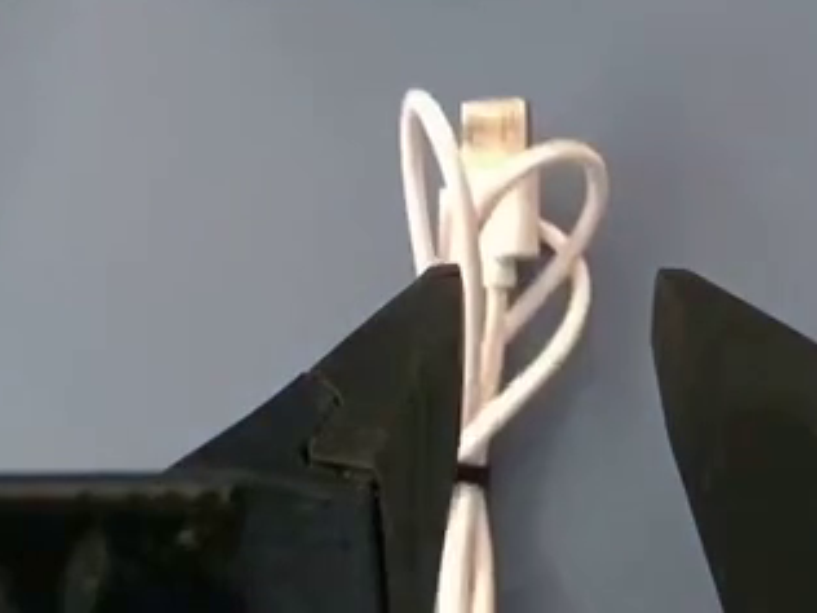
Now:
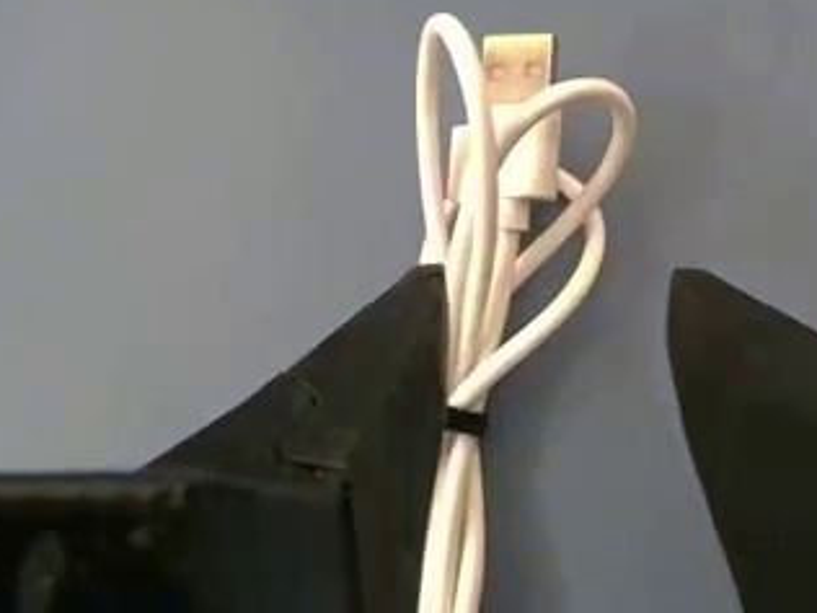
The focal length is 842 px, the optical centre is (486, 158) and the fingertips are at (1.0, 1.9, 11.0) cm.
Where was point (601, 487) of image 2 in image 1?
[600, 528]
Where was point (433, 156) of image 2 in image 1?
[421, 220]
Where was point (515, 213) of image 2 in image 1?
[501, 270]
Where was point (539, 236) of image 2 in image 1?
[526, 291]
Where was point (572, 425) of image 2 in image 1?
[570, 466]
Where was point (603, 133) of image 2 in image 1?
[579, 191]
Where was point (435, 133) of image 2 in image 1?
[422, 198]
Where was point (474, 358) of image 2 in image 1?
[474, 409]
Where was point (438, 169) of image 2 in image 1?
[427, 231]
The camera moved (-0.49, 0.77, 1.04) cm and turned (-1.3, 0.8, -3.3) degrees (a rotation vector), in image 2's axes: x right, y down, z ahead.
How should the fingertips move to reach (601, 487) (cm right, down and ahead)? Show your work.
Match in image 1: (600, 528)
Lens distortion: small
Corrected for the turn = (600, 528) rotated by (1.3, -0.8, 3.3) degrees = (566, 510)
Disparity in x = 566 - 601 = -35 px
Pixels from centre = 566 - 486 = 80 px
Depth = (focal length × move right - pixels from centre × move ahead) / disparity = (842 × (-0.49) - 80 × 1.04) / (-35) = (-412.58 - 83.2) / (-35) = -495.78 / (-35) = 14.2 cm
Right of the camera = (x - centre x) × depth / focal length = (601 - 486) × 14.2 / 842 = 1.9 cm
Down from the camera = (y - centre y) × depth / focal length = (487 - 158) × 14.2 / 842 = 5.5 cm
Offset = (right, down, depth) - fingertips = (1.9, 5.5, 14.2) - (1.0, 1.9, 11.0) = (0.9, 3.6, 3.2) cm
Between the fingers? no
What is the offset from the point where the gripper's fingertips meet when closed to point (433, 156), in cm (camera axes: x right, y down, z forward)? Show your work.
Match in image 1: (421, 220)
Lens distortion: small
Corrected for the turn = (421, 220) rotated by (1.3, -0.8, 3.3) degrees = (406, 197)
Disparity in y = 197 - 156 = 41 px
Pixels from centre = 197 - 158 = 39 px
Depth = (focal length × move down - pixels from centre × move ahead) / disparity = (842 × 0.77 - 39 × 1.04) / 41 = (648.34 - 40.56) / 41 = 607.78 / 41 = 14.8 cm
Right of the camera = (x - centre x) × depth / focal length = (433 - 486) × 14.8 / 842 = -0.9 cm
Down from the camera = (y - centre y) × depth / focal length = (156 - 158) × 14.8 / 842 = 0.0 cm
Offset = (right, down, depth) - fingertips = (-0.9, 0.0, 14.8) - (1.0, 1.9, 11.0) = (-1.9, -1.9, 3.8) cm
Between the fingers? no
